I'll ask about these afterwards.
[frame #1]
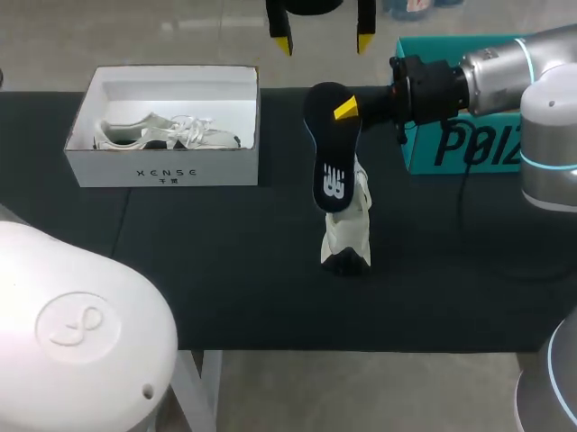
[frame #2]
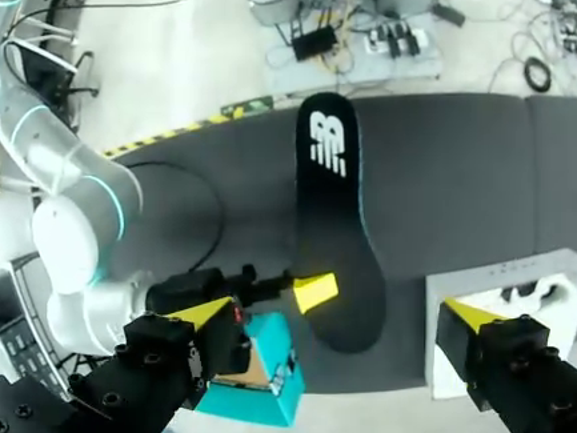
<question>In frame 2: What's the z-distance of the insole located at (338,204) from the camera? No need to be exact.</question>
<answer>Relative to the camera, the insole located at (338,204) sits at a depth of 24cm.</answer>
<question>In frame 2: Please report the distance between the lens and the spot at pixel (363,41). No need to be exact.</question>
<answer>Seen from the camera, the spot at pixel (363,41) lies at a depth of 101cm.</answer>
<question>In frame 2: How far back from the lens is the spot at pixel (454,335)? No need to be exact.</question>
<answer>The spot at pixel (454,335) lies at roughly 9cm from the camera.</answer>
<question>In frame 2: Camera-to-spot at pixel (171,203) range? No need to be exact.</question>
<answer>The spot at pixel (171,203) lies at roughly 65cm from the camera.</answer>
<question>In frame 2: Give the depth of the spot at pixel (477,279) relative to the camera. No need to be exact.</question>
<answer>The camera sees the spot at pixel (477,279) at a depth of 44cm.</answer>
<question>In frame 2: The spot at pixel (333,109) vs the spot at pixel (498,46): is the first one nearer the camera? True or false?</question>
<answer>True</answer>
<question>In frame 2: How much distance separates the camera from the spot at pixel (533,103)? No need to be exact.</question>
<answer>The distance from the camera to the spot at pixel (533,103) is 38cm.</answer>
